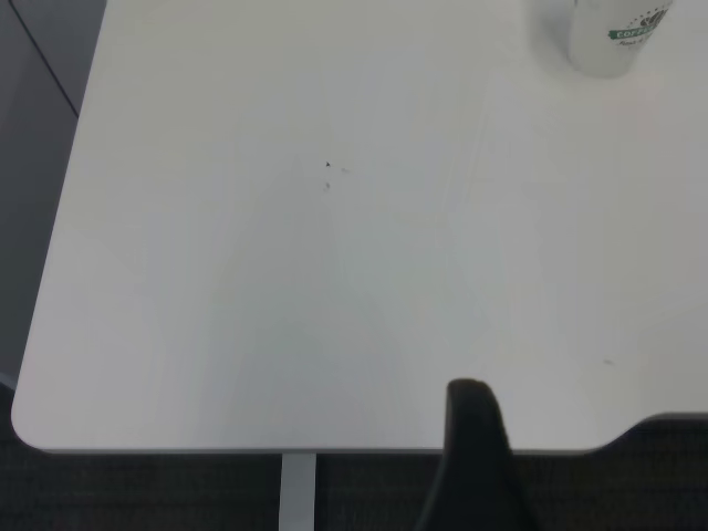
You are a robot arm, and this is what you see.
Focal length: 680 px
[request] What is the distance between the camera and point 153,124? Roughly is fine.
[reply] The depth is 60cm.
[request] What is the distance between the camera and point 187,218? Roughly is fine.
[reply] The depth is 56cm.
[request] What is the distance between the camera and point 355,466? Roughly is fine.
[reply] The depth is 131cm.
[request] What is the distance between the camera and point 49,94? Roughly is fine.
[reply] The depth is 122cm.
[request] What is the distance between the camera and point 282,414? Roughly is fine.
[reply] The depth is 48cm.
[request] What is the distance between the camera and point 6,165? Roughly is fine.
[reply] The depth is 109cm.
